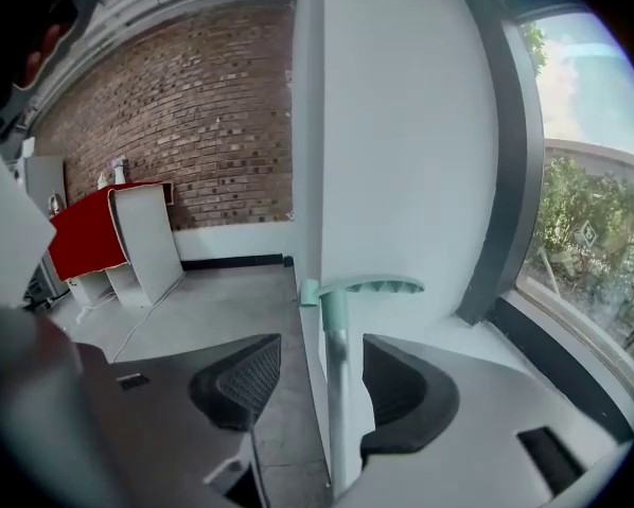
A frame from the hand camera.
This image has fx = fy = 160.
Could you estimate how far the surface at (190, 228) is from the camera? 43.3 in
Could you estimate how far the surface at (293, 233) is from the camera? 49.3 in
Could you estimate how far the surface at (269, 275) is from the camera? 44.2 in
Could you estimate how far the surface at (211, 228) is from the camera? 44.3 in
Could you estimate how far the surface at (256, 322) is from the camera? 28.3 in
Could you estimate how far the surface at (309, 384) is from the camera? 17.9 in
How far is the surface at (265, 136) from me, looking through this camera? 38.5 in
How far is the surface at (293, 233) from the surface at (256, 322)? 29.0 in
